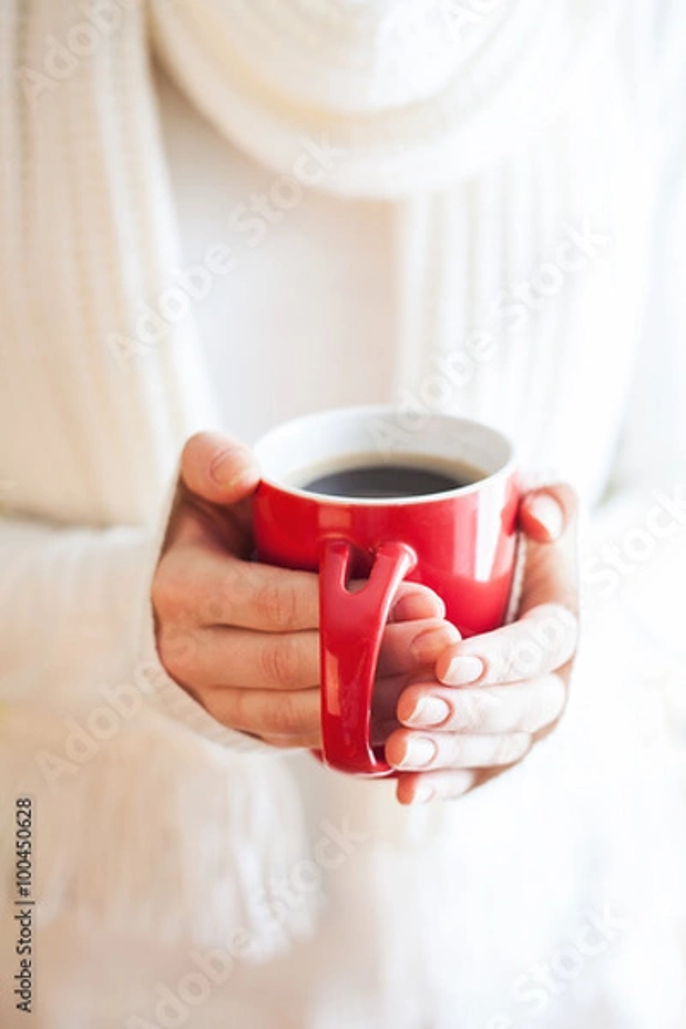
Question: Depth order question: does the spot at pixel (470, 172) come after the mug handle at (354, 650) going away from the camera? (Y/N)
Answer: Y

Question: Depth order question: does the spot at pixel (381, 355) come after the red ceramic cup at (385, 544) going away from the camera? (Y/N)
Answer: Y

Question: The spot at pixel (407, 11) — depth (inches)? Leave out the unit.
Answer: 23.5

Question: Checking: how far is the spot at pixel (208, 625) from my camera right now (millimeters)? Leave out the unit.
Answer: 534

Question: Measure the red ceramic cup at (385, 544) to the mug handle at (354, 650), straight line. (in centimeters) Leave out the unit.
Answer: 3.9

